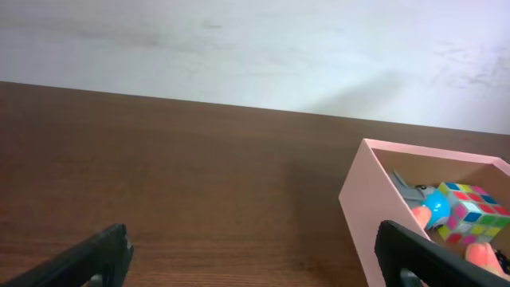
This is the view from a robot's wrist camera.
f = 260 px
Tell me how far the end effector's fingertips are from the colour cube.
Answer:
356 mm.
